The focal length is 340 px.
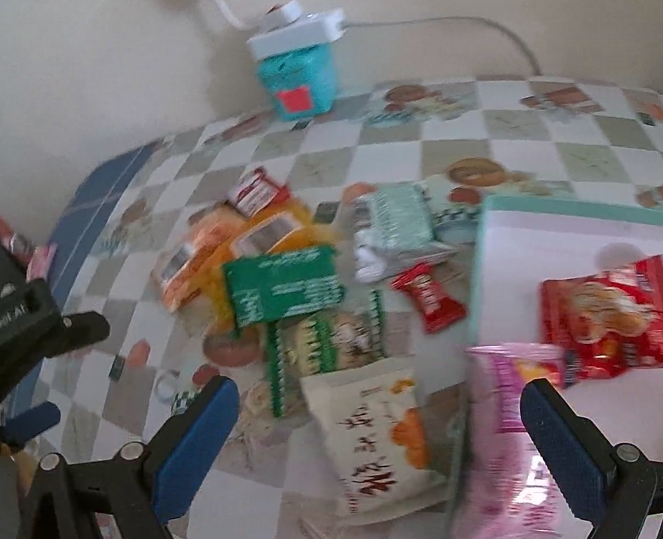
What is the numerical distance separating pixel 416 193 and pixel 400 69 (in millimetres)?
260

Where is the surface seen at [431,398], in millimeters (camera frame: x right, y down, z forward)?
(55, 74, 177)

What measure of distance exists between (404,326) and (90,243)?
1.549 ft

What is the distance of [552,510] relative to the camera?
0.10 meters

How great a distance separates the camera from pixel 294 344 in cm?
20.2

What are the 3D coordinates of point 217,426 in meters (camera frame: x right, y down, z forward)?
(-0.035, 0.045, 0.089)

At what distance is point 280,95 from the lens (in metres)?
0.38

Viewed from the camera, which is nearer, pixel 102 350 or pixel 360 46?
pixel 102 350

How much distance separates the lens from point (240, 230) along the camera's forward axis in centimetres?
24.4

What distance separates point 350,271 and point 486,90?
28.6 centimetres

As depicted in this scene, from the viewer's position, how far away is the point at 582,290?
0.15 metres

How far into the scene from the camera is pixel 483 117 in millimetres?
310

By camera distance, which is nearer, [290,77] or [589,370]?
[589,370]

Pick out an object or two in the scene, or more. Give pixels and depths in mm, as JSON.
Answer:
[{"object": "mint-silver pack", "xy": [399, 227], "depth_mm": 220}, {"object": "green pack", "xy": [281, 284], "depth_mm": 212}, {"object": "pink pack", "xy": [498, 448], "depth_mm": 113}, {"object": "red pack", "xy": [613, 320], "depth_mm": 128}, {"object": "teal box", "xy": [298, 81], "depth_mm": 356}]

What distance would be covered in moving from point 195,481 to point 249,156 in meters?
0.37

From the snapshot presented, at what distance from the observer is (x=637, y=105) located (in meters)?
0.25

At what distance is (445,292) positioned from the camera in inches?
7.85

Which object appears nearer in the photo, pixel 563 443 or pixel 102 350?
pixel 563 443
